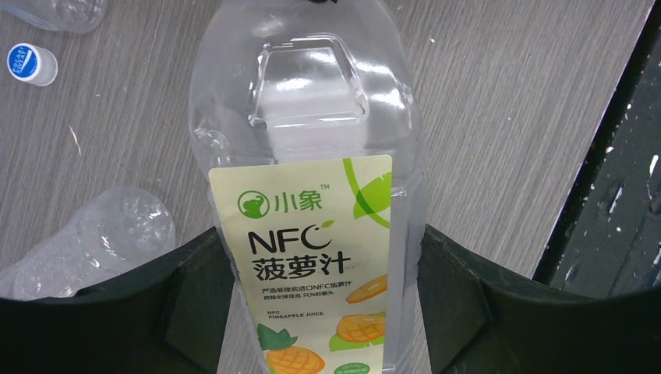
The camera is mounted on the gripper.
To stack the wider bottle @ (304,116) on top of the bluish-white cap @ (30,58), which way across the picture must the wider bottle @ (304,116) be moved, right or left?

left

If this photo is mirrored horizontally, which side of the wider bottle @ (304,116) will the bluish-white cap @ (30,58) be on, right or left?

right

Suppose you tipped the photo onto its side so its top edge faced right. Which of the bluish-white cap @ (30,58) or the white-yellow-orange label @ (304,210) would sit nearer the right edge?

the bluish-white cap

